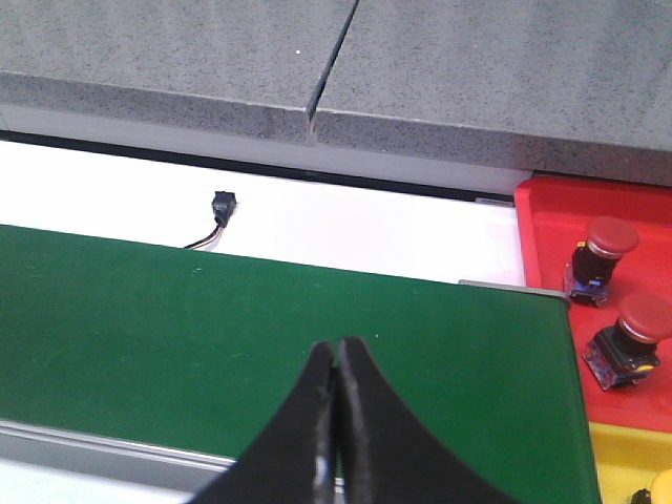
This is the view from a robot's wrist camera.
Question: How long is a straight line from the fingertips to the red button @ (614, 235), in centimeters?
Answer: 35.9 cm.

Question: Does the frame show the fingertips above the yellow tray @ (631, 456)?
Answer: Yes.

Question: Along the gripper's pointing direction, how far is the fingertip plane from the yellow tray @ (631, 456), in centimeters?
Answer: 18.0 cm.

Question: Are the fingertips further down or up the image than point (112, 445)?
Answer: Up.

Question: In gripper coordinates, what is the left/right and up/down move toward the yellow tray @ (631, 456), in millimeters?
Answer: Right by 196 mm / down by 188 mm.

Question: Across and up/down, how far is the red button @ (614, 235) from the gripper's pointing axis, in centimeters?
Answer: Right by 21.2 cm / down by 6.7 cm.

